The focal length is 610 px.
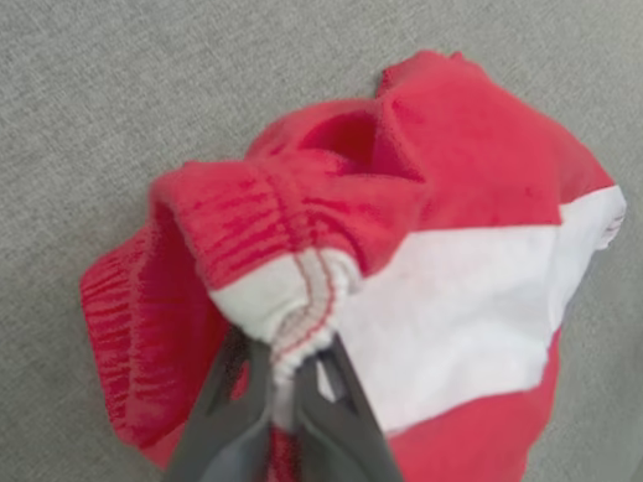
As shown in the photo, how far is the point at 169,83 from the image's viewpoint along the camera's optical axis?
20.8 cm

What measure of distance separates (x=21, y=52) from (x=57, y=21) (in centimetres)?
1.7

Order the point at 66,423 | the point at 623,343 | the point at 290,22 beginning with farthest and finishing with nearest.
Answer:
the point at 623,343, the point at 290,22, the point at 66,423

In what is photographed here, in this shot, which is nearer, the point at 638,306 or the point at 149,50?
the point at 149,50

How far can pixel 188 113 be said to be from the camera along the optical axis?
0.686 feet

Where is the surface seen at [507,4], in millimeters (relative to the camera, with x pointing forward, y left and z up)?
(337, -96, 123)

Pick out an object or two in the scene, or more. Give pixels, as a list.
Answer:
- gathered waistband (234, 221)

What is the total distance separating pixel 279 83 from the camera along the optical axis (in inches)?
9.23

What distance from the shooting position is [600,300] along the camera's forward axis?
13.09 inches

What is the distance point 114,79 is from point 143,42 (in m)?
0.019

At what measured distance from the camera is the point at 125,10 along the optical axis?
20.6 centimetres

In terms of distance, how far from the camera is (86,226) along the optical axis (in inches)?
7.04

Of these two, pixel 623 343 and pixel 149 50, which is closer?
pixel 149 50

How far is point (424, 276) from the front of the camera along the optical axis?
122 mm

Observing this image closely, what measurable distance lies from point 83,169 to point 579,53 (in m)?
0.298

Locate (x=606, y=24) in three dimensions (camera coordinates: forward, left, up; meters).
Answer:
(0.398, -0.173, 0.132)

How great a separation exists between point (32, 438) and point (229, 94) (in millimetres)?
132

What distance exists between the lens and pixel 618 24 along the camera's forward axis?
1.340ft
